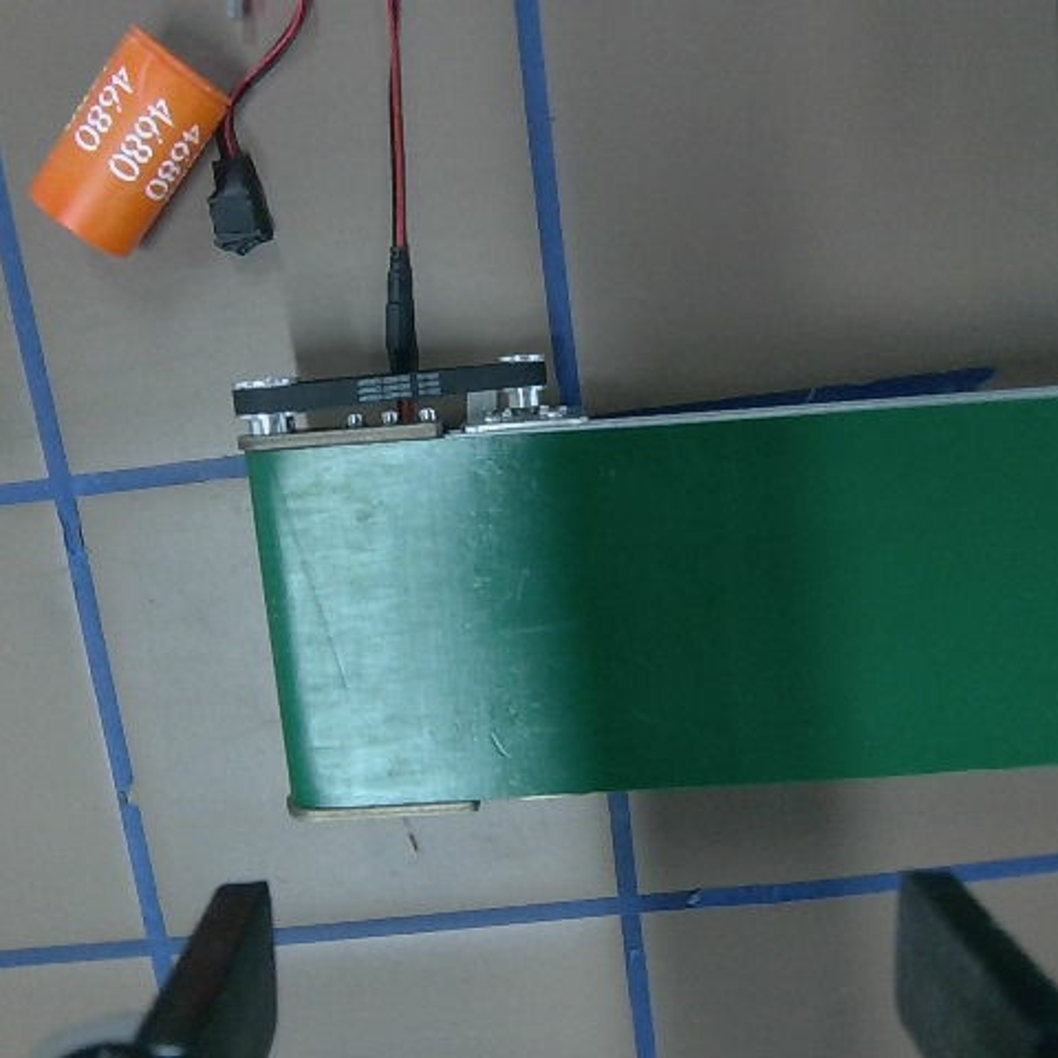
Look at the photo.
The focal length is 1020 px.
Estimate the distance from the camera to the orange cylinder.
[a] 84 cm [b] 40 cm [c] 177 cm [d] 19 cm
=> [b]
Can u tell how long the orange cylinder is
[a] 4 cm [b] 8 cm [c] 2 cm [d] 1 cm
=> [b]
